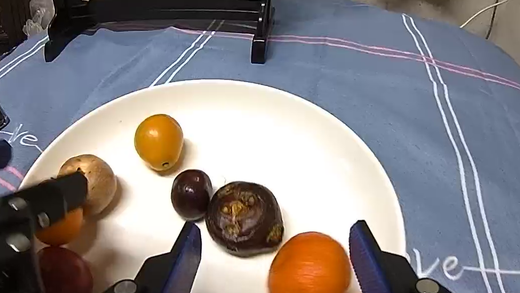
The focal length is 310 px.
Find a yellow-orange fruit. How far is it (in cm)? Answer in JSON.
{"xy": [159, 141], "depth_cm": 20.2}
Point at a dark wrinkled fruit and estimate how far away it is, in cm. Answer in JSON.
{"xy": [244, 217], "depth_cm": 16.7}
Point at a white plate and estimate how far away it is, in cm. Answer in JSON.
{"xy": [281, 112], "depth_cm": 24.3}
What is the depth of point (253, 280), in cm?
16.5
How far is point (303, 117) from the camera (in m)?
0.236
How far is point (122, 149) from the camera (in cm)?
22.6
